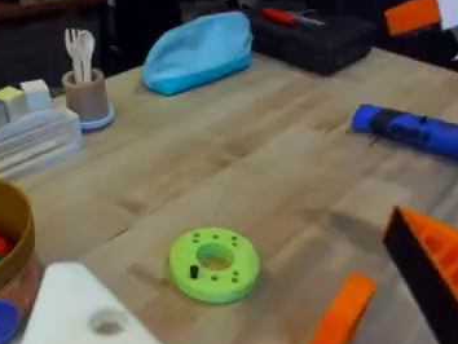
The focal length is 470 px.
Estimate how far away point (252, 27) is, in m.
0.891
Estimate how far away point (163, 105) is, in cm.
74.5
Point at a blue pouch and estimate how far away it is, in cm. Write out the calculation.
Pixel: (199, 52)
Endpoints: (186, 24), (207, 82)
Apparent size = √((207 − 186)² + (82 − 24)²) = 62 px
Actual size ≈ 9.9 cm
Depth = focal length × actual size / apparent size = 470 × 9.9 / 62 = 75.0 cm
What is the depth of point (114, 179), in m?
0.589
